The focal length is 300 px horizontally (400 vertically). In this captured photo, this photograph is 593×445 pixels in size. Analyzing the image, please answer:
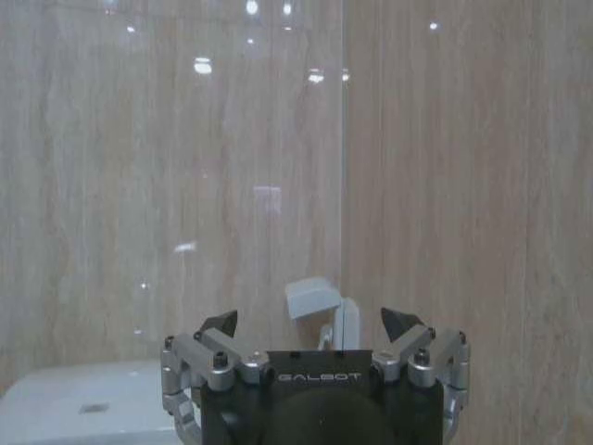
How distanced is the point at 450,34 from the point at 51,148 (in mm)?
850

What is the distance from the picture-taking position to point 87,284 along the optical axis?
71.6 cm

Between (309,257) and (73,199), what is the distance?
593 mm

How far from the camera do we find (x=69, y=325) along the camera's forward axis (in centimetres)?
70.9

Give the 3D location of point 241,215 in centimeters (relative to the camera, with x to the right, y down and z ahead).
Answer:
(-15.3, -2.0, 77.6)

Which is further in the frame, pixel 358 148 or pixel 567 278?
pixel 358 148

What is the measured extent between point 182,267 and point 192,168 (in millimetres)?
191

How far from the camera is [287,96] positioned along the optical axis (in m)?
0.787

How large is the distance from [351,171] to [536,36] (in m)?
0.486

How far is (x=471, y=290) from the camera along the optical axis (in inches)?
12.38

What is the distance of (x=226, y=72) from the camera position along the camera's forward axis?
30.01 inches

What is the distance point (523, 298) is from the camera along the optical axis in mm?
252

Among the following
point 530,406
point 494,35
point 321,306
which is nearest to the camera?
point 530,406

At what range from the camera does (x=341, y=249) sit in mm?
808

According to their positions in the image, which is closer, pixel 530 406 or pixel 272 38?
pixel 530 406

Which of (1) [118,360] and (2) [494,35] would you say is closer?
(2) [494,35]

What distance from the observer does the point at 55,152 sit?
0.701m

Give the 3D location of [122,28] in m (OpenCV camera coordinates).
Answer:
(-0.436, -0.364, 0.722)

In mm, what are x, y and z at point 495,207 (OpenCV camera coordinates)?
(187, -13, 282)

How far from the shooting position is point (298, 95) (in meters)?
0.791

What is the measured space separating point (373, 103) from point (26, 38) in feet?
2.660

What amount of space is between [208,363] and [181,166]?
0.699 metres

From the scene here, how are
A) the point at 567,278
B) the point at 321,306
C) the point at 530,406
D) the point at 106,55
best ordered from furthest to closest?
the point at 106,55 → the point at 321,306 → the point at 530,406 → the point at 567,278
